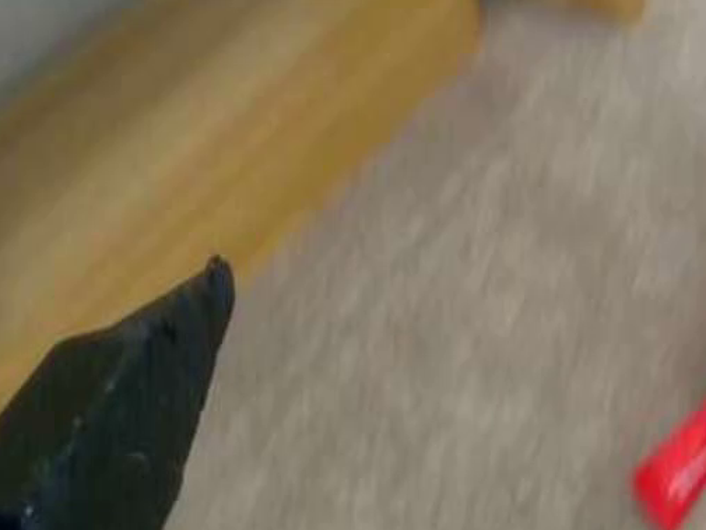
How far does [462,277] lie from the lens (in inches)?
24.52

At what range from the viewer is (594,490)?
0.461 meters

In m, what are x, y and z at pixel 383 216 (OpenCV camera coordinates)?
(0.034, -0.038, 0.711)

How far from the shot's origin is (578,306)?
55.6cm

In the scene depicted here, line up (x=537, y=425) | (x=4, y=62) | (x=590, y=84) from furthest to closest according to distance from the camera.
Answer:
(x=4, y=62), (x=590, y=84), (x=537, y=425)

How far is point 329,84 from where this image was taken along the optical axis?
74.6cm

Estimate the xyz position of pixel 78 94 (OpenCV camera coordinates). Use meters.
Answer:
(-0.324, -0.154, 0.877)

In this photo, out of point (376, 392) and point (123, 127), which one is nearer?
point (376, 392)

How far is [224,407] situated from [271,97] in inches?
10.03

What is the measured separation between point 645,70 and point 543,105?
113mm

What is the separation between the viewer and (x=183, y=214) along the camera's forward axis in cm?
68.9

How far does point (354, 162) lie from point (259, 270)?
0.141 m

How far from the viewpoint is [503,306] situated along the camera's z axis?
0.586 meters

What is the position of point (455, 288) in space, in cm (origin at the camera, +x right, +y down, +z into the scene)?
(9.5, 1.6, 61.7)

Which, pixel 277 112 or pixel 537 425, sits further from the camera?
pixel 277 112

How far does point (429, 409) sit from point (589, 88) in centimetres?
34.1

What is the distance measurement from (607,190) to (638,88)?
0.125 metres

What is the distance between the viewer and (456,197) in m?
0.689

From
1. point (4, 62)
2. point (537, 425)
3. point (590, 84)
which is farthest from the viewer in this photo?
point (4, 62)

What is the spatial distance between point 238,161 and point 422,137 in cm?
20.2

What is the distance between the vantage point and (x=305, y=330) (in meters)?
0.655

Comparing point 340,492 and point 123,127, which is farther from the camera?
point 123,127

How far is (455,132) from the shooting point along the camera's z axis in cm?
74.9
